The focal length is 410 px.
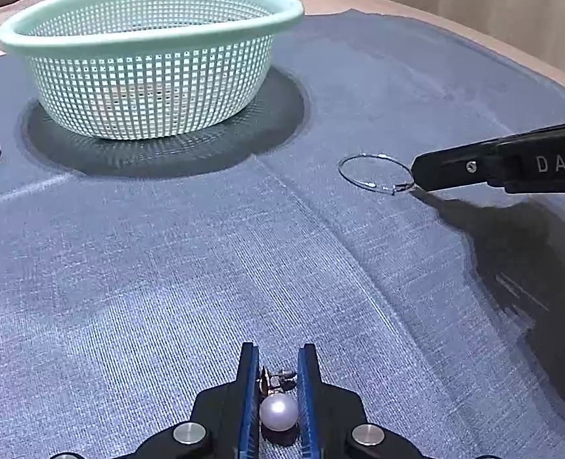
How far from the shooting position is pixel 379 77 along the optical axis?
1.135ft

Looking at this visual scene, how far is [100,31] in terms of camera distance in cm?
29.3

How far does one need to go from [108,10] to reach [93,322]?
28.5 centimetres

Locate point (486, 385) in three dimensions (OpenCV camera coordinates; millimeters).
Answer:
(76, 56, 128)

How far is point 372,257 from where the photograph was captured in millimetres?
173

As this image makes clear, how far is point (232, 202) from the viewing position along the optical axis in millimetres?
194

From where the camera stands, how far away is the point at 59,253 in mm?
159

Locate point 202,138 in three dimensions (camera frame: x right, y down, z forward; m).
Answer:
(-0.049, -0.056, 0.240)

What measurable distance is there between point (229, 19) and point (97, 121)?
16.4cm

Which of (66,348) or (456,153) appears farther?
(456,153)

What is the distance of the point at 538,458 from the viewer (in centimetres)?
10.5

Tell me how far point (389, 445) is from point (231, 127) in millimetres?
218

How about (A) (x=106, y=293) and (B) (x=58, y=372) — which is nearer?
(B) (x=58, y=372)

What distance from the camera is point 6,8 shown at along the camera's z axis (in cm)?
81.2

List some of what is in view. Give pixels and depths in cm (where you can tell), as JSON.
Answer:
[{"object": "mint mesh basket", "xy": [152, 56]}, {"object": "hoop", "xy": [368, 172]}, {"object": "white pearl earring", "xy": [278, 412], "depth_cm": 10.8}]

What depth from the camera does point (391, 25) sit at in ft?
1.669

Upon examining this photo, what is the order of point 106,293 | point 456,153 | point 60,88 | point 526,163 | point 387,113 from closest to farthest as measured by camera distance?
point 526,163, point 106,293, point 456,153, point 60,88, point 387,113

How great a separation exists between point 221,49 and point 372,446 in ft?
0.633
